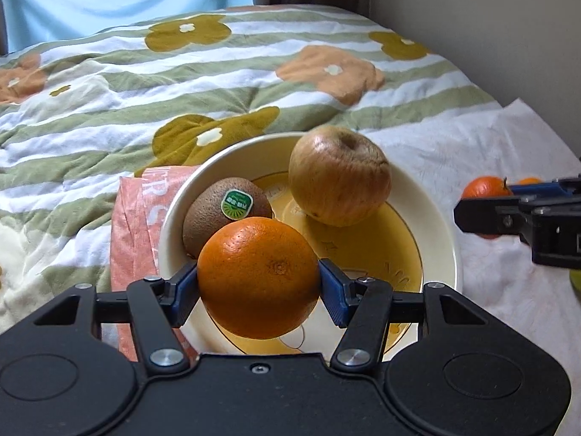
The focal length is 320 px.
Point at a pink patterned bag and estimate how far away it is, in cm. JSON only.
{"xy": [135, 239], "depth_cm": 21.2}
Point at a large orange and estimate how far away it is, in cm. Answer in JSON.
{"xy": [258, 277], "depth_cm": 11.7}
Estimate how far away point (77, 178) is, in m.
0.520
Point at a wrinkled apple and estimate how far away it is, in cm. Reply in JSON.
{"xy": [339, 182], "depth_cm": 18.9}
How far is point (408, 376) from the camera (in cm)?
5.2
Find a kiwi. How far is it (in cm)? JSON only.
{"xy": [220, 212], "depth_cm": 19.2}
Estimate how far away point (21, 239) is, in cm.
43.0
